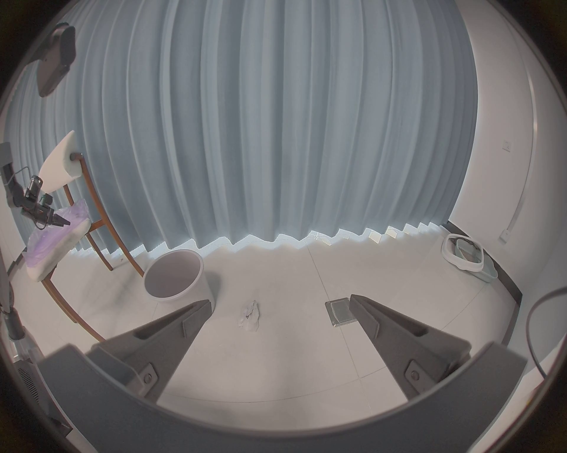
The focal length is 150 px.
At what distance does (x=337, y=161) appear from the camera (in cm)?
68.8

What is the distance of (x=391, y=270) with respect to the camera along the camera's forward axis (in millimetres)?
738

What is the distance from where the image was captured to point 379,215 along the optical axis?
0.889 meters

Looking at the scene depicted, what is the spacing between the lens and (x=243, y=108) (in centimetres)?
54.8

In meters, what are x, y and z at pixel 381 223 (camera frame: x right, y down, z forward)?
(0.655, -0.027, 0.909)

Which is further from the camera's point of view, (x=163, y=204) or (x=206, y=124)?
(x=163, y=204)

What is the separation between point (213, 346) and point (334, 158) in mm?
944

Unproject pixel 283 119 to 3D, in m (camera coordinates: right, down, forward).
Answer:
(0.000, -0.477, 0.589)

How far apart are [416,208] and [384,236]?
1.099 ft

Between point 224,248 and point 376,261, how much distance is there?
0.903 metres

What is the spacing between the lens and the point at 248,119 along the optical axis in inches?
22.37

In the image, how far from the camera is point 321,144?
65.4cm

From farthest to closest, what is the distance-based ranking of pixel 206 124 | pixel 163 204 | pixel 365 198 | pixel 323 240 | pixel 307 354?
pixel 323 240, pixel 365 198, pixel 163 204, pixel 206 124, pixel 307 354

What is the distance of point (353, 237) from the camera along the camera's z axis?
0.993 metres

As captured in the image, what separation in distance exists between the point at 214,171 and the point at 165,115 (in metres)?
0.334

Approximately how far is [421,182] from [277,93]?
0.986 metres

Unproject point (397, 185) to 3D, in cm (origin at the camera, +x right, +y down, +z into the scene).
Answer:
(66.7, -24.4, 74.5)

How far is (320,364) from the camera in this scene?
1.304 feet

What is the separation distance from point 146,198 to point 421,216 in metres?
1.841

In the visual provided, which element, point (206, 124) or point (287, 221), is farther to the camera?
point (287, 221)

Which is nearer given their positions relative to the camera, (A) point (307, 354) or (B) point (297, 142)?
(A) point (307, 354)

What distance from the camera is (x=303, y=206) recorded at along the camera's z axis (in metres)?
0.774

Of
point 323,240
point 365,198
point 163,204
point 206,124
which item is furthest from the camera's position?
point 323,240
